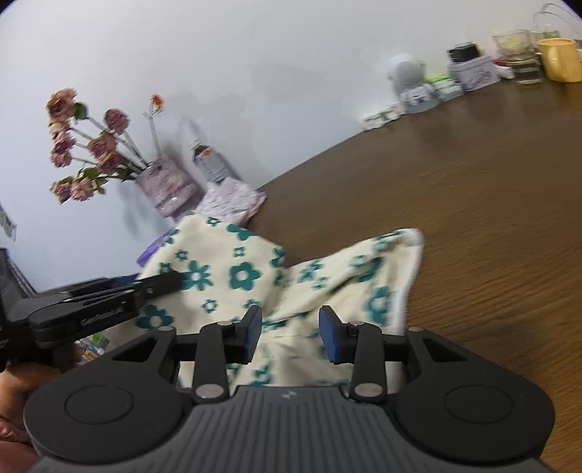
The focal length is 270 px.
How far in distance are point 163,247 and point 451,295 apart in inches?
9.43

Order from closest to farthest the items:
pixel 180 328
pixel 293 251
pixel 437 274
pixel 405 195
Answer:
pixel 437 274 → pixel 180 328 → pixel 405 195 → pixel 293 251

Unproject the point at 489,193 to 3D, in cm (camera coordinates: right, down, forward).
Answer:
(19.1, -5.0, 20.7)

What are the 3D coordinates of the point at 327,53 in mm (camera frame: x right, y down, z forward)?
(86, -438, 506)

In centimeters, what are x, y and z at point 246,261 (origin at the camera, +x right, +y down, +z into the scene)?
(-3.9, 1.5, 24.1)

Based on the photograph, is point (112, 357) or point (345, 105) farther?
point (345, 105)

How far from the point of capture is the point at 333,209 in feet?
1.221

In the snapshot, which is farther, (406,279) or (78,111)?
(78,111)

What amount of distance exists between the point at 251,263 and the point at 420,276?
0.145 meters

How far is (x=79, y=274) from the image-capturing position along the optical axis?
51.51 inches

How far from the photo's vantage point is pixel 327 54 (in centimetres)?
50.7

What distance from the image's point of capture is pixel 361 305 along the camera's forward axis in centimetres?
19.7

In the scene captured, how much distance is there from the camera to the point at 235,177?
72.4cm

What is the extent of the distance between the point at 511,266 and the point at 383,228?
0.145 metres

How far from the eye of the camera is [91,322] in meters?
0.126

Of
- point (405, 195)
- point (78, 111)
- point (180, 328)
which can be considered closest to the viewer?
point (180, 328)

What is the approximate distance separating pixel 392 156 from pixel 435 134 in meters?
0.085

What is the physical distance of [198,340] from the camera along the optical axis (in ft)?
0.260

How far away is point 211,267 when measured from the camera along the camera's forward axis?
234mm

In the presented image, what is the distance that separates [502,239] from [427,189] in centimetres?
12.7

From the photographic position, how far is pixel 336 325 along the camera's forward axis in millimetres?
101

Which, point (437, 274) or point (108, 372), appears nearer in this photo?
point (108, 372)

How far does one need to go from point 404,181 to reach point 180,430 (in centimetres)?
34.2
